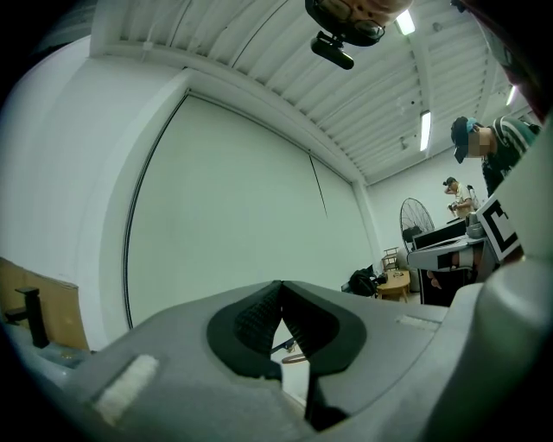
What's farther from the viewpoint: point <395, 249> or point <223, 155>?
[A] point <223, 155> [B] point <395, 249>
B

Tell me if point <352, 192> is farther away than point <288, 241>.
[A] Yes [B] No
A

camera to point <298, 154> distance pls
[A] 0.21 m [B] 0.42 m [C] 1.64 m [D] 0.83 m
C

What's the distance from my viewpoint to point <353, 280>?
[A] 1.52 m [B] 2.53 m [C] 0.91 m [D] 0.55 m
A

distance camera point <324, 245>
[A] 1.33 m [B] 0.93 m
A

